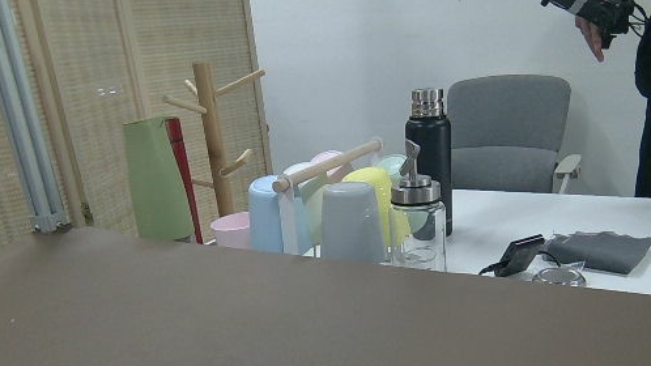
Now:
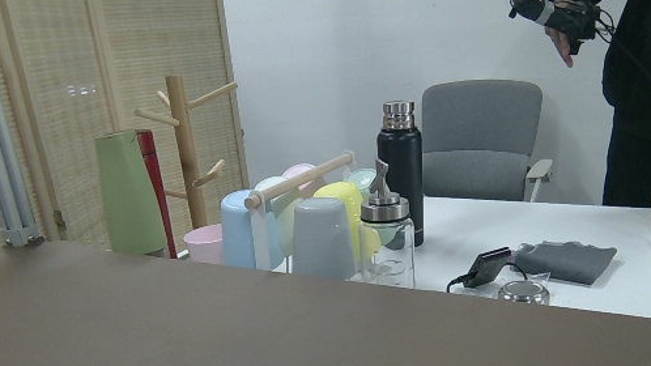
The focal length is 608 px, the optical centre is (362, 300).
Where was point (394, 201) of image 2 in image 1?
[425, 184]
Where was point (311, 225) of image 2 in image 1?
[341, 209]
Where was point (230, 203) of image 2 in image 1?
[258, 187]
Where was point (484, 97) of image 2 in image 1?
[511, 92]
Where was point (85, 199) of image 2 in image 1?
[112, 193]
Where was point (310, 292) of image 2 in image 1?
[340, 274]
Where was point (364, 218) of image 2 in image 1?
[394, 202]
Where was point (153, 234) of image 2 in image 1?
[180, 222]
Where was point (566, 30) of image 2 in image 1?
[598, 21]
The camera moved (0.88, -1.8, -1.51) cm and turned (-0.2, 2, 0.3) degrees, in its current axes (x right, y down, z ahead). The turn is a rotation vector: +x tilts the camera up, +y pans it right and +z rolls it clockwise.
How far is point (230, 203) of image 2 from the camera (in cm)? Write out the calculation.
Match in image 1: (258, 187)
Lens distortion: small
Corrected for the turn = (258, 187) rotated by (0.2, -2, -0.3) degrees = (235, 185)
Disparity in y = 185 − 203 = -18 px
Pixels from centre = 185 − 300 = -115 px
Depth = (focal length × move down − pixels from centre × move ahead) ÷ disparity = (608 × (-1.8) − (-115) × (-1.51)) ÷ (-18) = (-1094.4 − 173.65) ÷ (-18) = -1268.05 ÷ (-18) = 70.4 cm
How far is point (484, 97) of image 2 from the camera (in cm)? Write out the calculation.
Match in image 1: (511, 92)
Lens distortion: small
Corrected for the turn = (511, 92) rotated by (0.2, -2, -0.3) degrees = (488, 91)
Disparity in y = 91 − 97 = -6 px, too small to triangulate
Depth ≈ 219.4 cm
